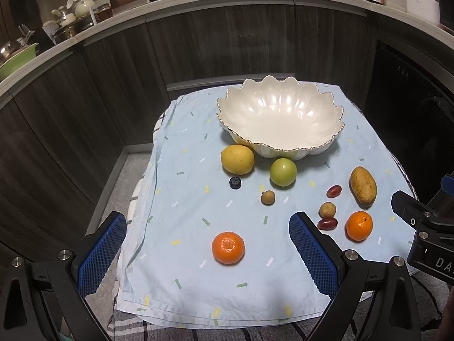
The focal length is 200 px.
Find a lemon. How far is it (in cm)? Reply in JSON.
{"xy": [237, 158], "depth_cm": 33.6}
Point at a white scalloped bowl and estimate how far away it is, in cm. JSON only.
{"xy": [280, 118], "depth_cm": 45.8}
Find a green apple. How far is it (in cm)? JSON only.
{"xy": [283, 171], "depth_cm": 30.6}
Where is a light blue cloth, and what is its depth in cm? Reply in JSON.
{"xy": [173, 283], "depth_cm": 23.9}
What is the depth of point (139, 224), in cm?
31.3
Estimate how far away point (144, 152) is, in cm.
118.0
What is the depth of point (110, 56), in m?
0.73
